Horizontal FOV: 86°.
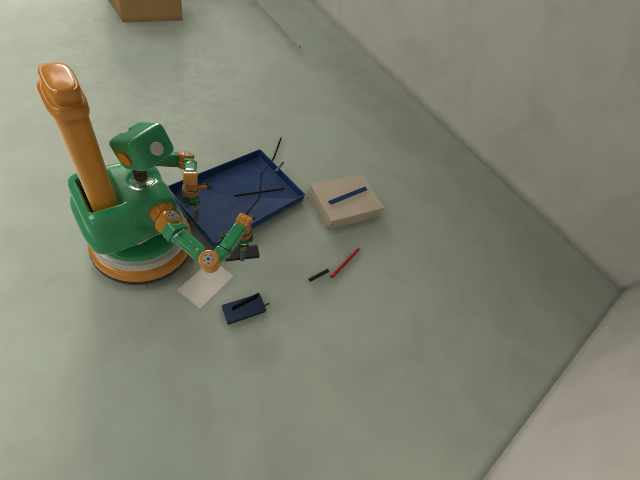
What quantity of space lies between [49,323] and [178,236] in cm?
65.1

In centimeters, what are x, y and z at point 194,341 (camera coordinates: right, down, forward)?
(-53.0, 42.8, 143.7)

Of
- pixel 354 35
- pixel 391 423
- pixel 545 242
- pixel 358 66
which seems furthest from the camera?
pixel 354 35

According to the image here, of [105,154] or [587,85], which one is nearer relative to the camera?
[105,154]

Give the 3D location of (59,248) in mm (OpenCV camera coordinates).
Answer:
(-1149, 38, 1502)

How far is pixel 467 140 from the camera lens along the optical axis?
9.323ft

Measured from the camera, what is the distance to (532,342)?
1.903 metres

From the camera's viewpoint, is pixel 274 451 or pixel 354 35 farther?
pixel 354 35

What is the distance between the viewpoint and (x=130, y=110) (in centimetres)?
207.1

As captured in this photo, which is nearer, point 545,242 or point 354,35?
point 545,242

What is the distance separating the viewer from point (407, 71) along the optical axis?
3.048 metres

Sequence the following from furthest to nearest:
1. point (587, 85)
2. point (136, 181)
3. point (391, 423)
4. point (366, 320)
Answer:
point (587, 85) → point (366, 320) → point (391, 423) → point (136, 181)

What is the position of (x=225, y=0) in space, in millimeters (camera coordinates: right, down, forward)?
(-874, -2215, 3148)

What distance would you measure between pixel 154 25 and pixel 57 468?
2.873 m

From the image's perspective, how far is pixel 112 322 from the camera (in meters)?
1.394

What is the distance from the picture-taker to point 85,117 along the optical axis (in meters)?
0.907

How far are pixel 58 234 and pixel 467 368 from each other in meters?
2.039

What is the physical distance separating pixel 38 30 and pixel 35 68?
0.424 m

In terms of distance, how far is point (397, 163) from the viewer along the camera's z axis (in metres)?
2.478

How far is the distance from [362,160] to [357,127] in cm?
36.1

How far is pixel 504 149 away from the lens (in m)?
2.633

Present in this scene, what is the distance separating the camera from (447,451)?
1.461 m

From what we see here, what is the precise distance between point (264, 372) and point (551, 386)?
1497mm
